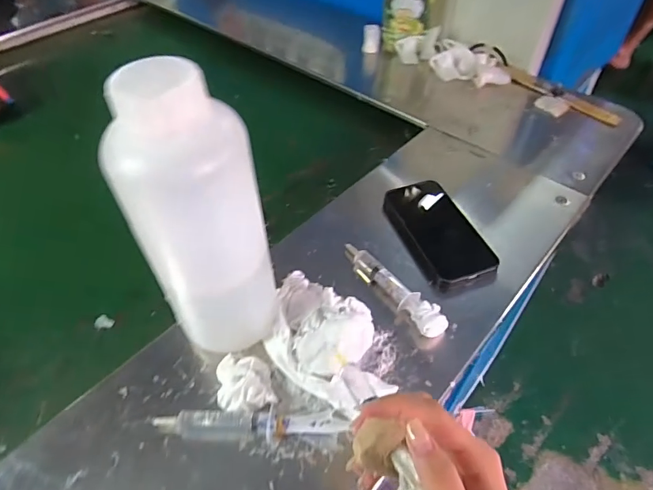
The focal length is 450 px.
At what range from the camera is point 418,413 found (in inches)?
10.36

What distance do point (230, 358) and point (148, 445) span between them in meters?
0.092

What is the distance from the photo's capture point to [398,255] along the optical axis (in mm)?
491

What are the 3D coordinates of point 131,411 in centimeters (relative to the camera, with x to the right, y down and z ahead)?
(-16.7, 14.3, 38.3)

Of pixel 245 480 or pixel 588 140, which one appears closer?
pixel 245 480

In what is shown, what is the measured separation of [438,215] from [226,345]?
0.269m

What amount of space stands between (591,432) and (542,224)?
3.000 ft

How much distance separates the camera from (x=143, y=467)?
35.4cm

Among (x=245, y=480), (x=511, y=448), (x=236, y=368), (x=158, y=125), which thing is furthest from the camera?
(x=511, y=448)

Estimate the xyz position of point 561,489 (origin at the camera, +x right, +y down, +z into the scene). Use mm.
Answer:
(528, 549, 1005)

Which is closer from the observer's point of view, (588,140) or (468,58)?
(588,140)

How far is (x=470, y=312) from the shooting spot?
0.437 metres

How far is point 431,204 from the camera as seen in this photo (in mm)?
511

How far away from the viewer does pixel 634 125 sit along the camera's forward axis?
2.011ft

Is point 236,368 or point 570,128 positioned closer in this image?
point 236,368

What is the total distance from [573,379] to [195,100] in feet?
4.238

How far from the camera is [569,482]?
101.1 centimetres

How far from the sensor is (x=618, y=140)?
23.66 inches

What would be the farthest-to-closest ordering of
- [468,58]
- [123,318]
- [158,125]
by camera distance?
[468,58]
[123,318]
[158,125]

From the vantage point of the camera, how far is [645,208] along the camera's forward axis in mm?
1532

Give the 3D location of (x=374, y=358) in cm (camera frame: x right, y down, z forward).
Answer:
(4.3, 10.3, 40.5)

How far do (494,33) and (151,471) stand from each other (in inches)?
30.72

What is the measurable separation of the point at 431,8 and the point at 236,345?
0.647m
